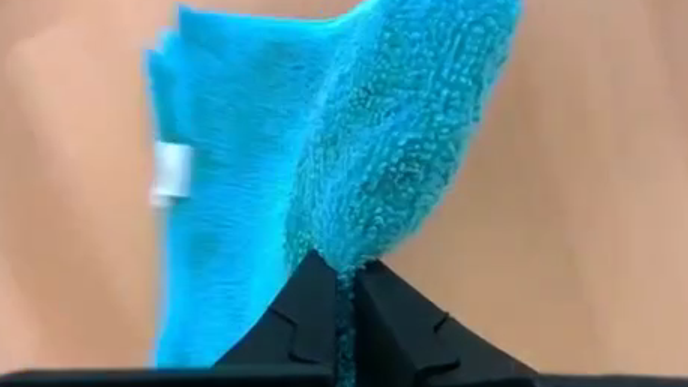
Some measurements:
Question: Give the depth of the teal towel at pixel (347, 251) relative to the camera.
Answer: 101 mm

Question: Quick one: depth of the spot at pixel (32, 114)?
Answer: 191 mm

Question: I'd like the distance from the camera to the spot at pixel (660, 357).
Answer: 210 mm

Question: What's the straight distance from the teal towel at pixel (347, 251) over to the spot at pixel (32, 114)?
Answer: 165 mm

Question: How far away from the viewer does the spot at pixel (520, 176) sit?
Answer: 196 mm

